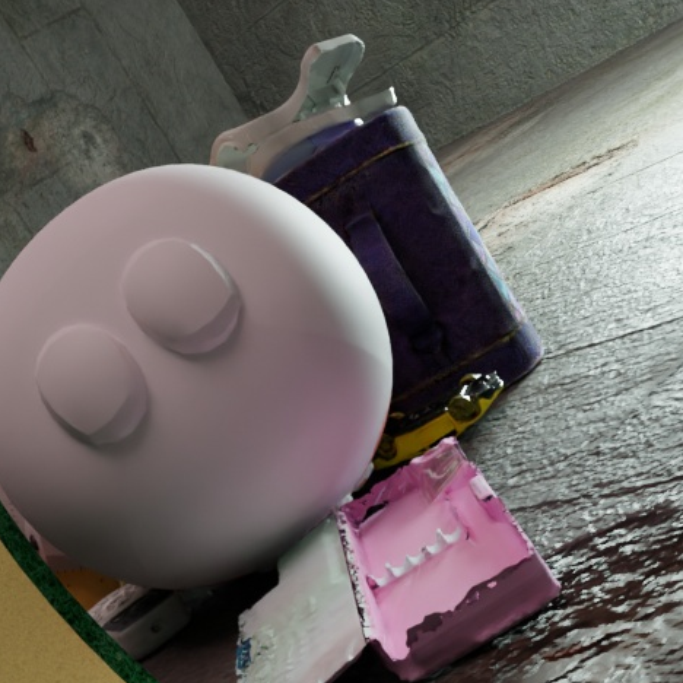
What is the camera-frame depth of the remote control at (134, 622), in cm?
90.7
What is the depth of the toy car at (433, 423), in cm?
89.7
